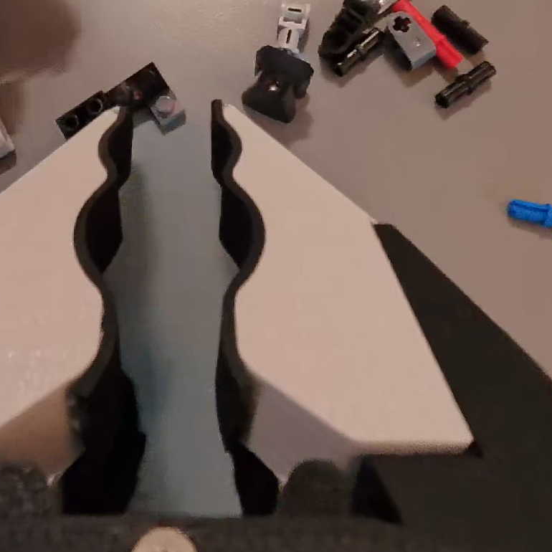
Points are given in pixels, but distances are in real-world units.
The straight-line distance between the spot at pixel (x=533, y=194) and the spot at pixel (x=269, y=225) is 3.8 inches.
When the spot at pixel (x=533, y=194) and the spot at pixel (x=388, y=307) are compared by camera distance, the farther is the spot at pixel (x=533, y=194).
The spot at pixel (x=269, y=225) has a depth from the camera of 3.7 inches.
The picture puts the spot at pixel (x=56, y=112) at a depth of 6.1 inches.
The spot at pixel (x=38, y=87) sits 6.1 inches from the camera.
Straight-line distance, the spot at pixel (x=388, y=307) to the spot at pixel (x=38, y=87): 4.9 inches.
